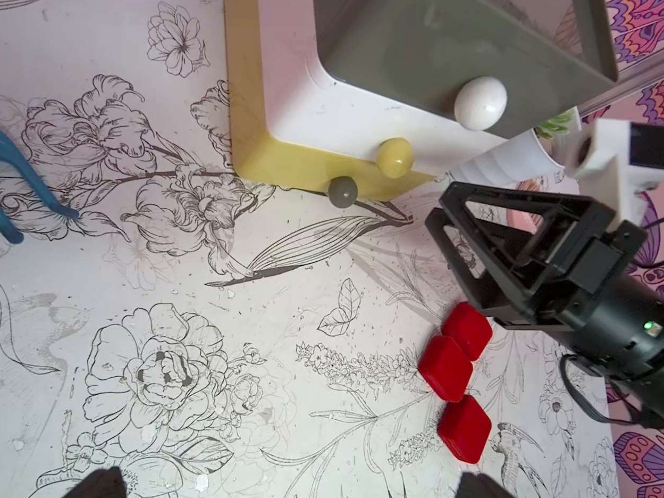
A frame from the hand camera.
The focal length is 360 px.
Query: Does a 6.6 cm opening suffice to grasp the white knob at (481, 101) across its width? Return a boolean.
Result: True
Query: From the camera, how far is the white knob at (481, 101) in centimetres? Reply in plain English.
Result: I'd say 21.7 cm.
